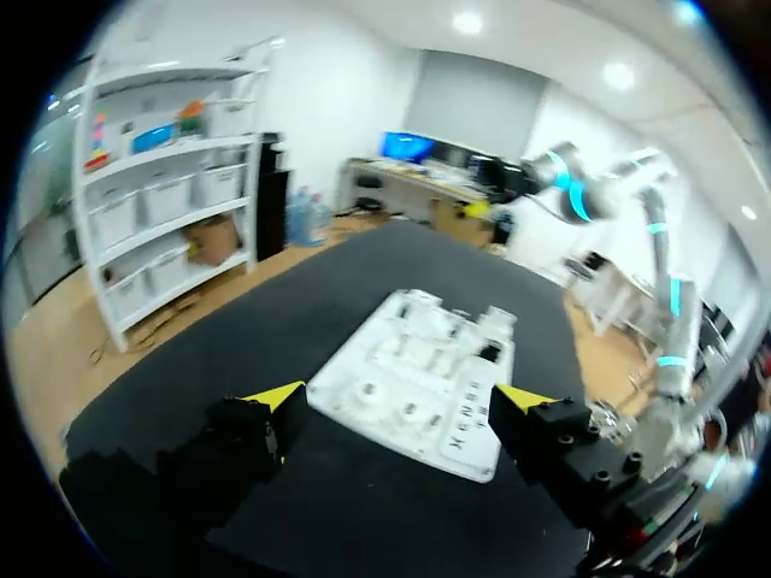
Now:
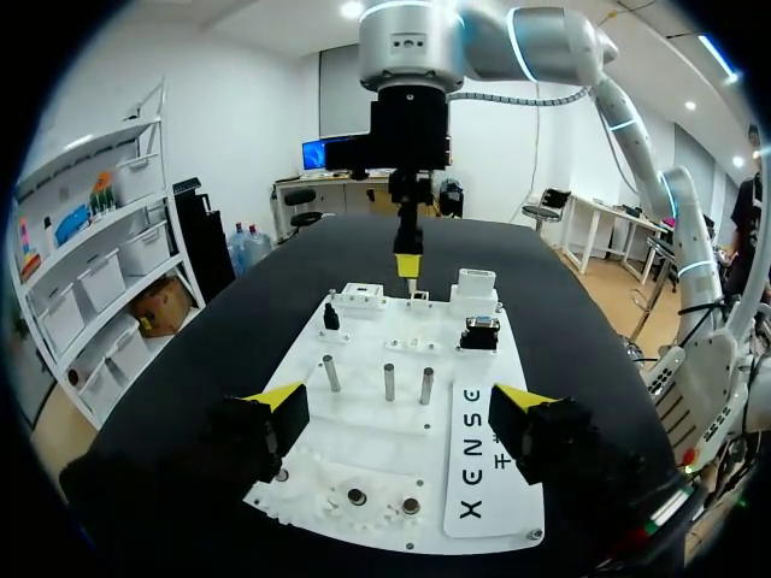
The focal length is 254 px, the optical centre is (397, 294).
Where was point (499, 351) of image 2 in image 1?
[498, 365]
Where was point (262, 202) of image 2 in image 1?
[330, 172]
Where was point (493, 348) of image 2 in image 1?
[495, 362]
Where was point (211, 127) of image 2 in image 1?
[305, 89]
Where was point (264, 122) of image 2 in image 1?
[354, 100]
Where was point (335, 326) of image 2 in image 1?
[401, 316]
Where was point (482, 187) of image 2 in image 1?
[533, 228]
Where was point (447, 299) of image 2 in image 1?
[476, 322]
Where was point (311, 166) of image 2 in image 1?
[387, 155]
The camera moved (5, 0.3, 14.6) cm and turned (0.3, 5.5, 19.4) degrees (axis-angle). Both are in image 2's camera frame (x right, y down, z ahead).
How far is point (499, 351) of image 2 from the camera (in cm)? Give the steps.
Same point in image 1: (498, 365)
Lens distortion: too large to triangulate
Estimated depth ≈ 26.2 cm
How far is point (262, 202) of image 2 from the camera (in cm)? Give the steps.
Same point in image 1: (330, 172)
Lens distortion: too large to triangulate
Estimated depth ≈ 228.5 cm
